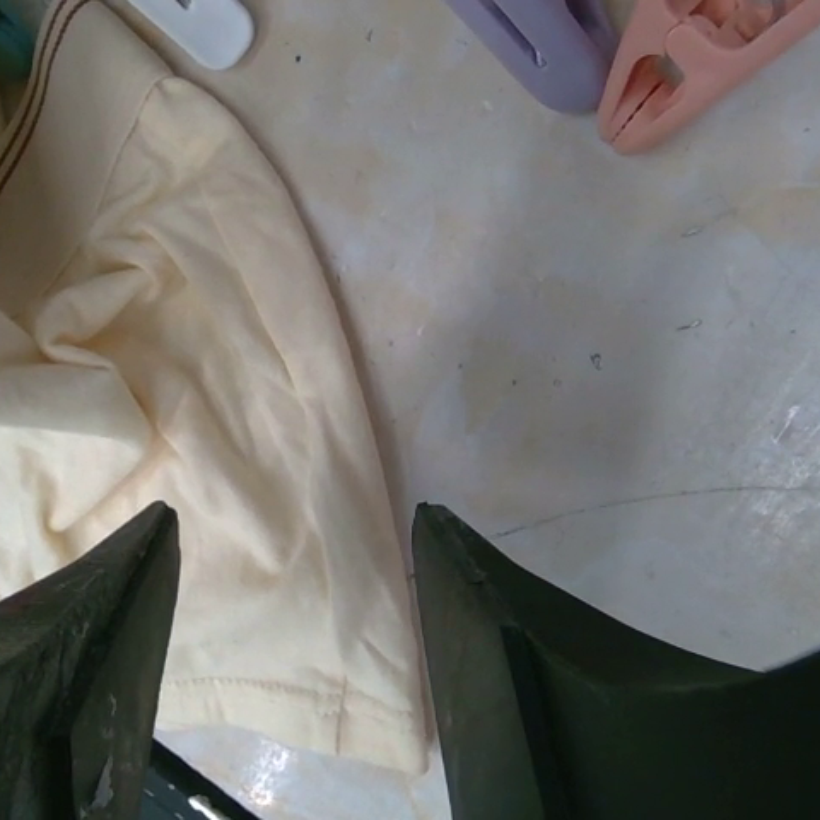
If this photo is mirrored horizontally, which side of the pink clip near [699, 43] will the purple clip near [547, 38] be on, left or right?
Right.
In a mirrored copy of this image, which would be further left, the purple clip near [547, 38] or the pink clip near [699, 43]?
The pink clip.
